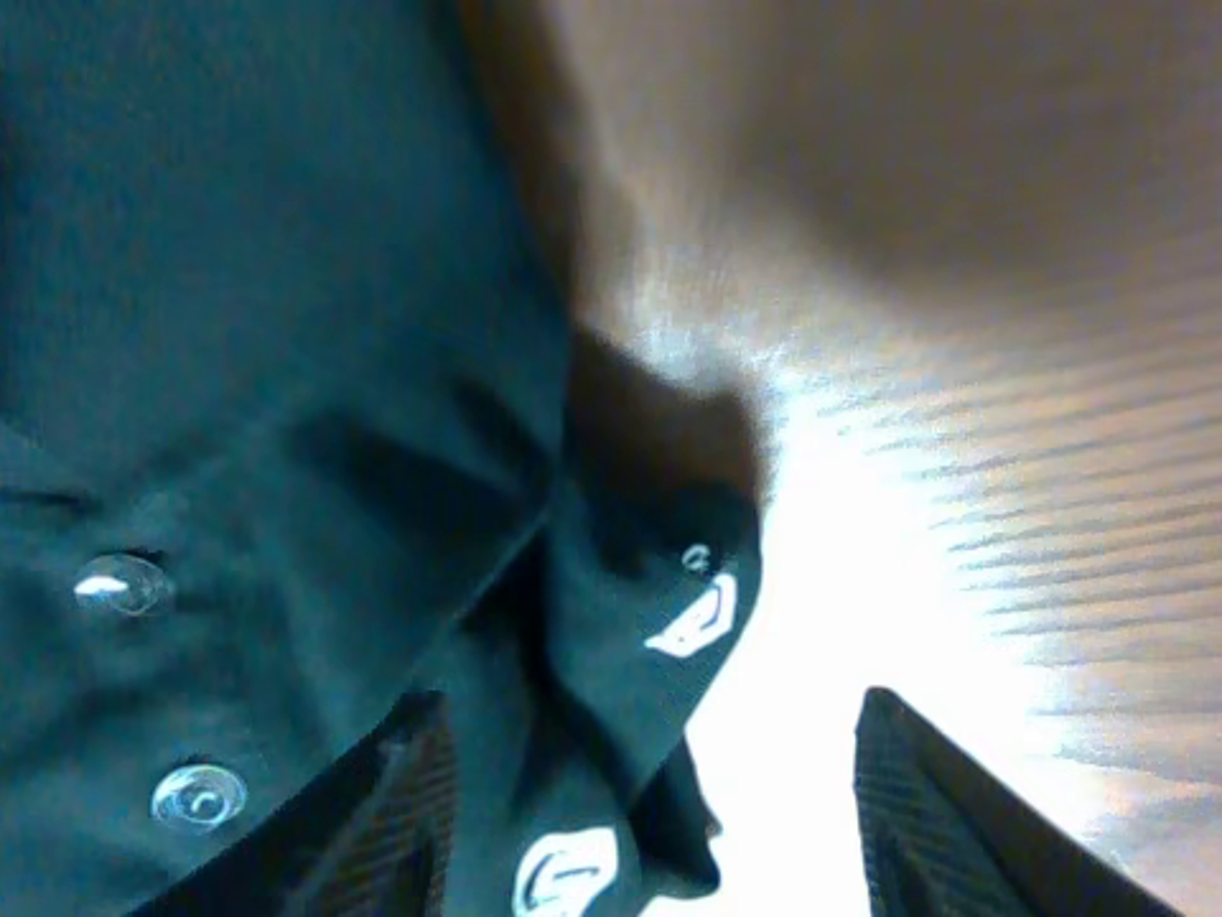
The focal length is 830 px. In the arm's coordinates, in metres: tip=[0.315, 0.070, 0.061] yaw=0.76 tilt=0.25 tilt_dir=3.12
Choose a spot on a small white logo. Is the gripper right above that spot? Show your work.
Small white logo: at (703, 622)
Spot straight below the gripper: (699, 595)
Error right in the picture ≈ 0.000 m
Error up in the picture ≈ -0.006 m
Picture right, in the arm's axes = (cos(yaw), sin(yaw)) = (cos(0.76), sin(0.76)) = (0.725, 0.689)
Picture up, in the arm's axes = (-sin(yaw), cos(yaw)) = (-0.689, 0.725)
Move = error right · picture right + error up · picture up = 0.000 · (0.725, 0.689) + (-0.006) · (-0.689, 0.725) = (0.004, -0.004) m
Goal = tip + move = (0.315, 0.070) + (0.004, -0.004) = (0.319, 0.066) m
Distance to move = √(0.004² + (-0.004)²) = 0.006 m
Lined up (within 0.02 m)? 0.006 < 0.02, so yes
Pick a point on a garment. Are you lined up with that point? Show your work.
Garment: at (240, 533)
Spot straight below the gripper: (699, 595)
Error right in the picture ≈ -0.072 m
Error up in the picture ≈ 0.012 m
Picture right, in the arm's axes = (cos(yaw), sin(yaw)) = (cos(0.76), sin(0.76)) = (0.725, 0.689)
Picture up, in the arm's axes = (-sin(yaw), cos(yaw)) = (-0.689, 0.725)
Move = error right · picture right + error up · picture up = -0.072 · (0.725, 0.689) + 0.012 · (-0.689, 0.725) = (-0.060, -0.041) m
Goal = tip + move = (0.315, 0.070) + (-0.060, -0.041) = (0.255, 0.029) m
Distance to move = √((-0.060)² + (-0.041)²) = 0.073 m
Lined up (within 0.02 m)? 0.073 ≥ 0.02, so no
